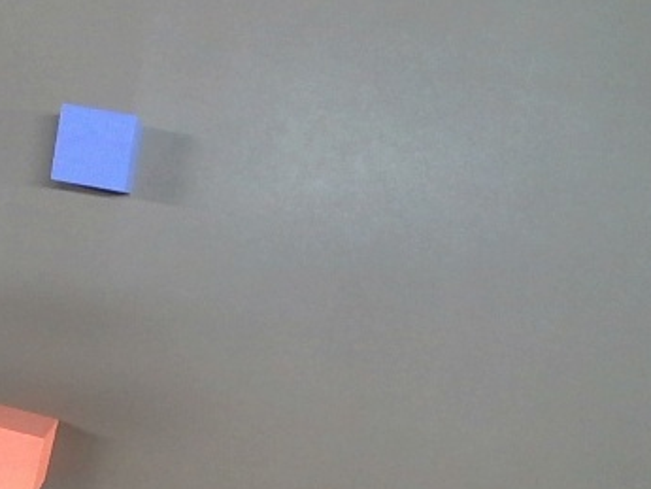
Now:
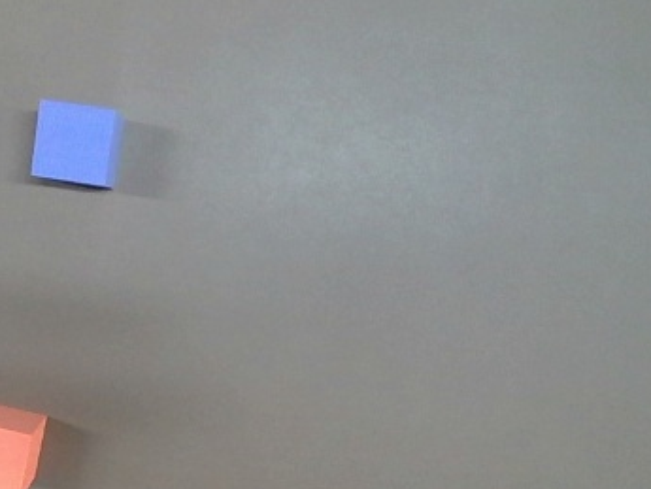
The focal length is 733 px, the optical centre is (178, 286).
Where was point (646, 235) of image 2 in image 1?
out of view
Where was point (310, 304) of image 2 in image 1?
[324, 314]
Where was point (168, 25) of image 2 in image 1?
[190, 33]
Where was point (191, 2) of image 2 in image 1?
[214, 11]
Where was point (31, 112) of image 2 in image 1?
[52, 115]
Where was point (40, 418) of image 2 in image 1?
[52, 421]
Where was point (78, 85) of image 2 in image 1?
[98, 90]
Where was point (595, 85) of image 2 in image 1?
[613, 103]
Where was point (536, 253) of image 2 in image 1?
[551, 269]
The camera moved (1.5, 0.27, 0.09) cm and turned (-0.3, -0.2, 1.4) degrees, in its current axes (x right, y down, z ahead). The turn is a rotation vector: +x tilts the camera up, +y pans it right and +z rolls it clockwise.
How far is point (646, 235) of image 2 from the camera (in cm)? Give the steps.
Match in image 1: out of view, so can't triangulate
Depth ≈ 61.1 cm
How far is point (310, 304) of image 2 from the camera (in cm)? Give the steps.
Match in image 1: (324, 314)
Lens distortion: small
With the camera's turn undone = (324, 314) rotated by (0.3, 0.2, -1.4) degrees = (327, 307)
Disparity in x = 327 - 310 = 17 px
Pixels from centre = 327 - 178 = 149 px
Depth = (focal length * move right - pixels from centre * move ahead) / disparity = (733 * 1.5 - 149 * 0.09) / 17 = (1099.5 - 13.41) / 17 = 1086.09 / 17 = 63.9 cm
